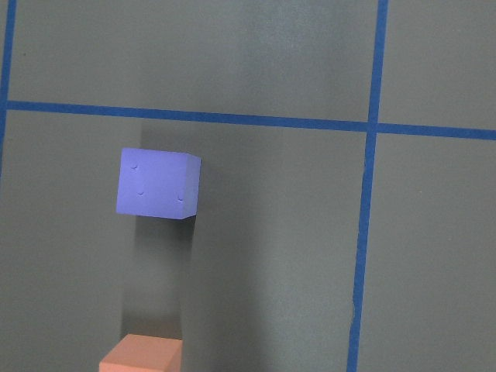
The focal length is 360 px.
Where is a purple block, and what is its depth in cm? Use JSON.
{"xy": [159, 181], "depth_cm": 32.2}
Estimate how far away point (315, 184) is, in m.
0.372
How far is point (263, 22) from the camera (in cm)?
37.6
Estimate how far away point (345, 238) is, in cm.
37.0
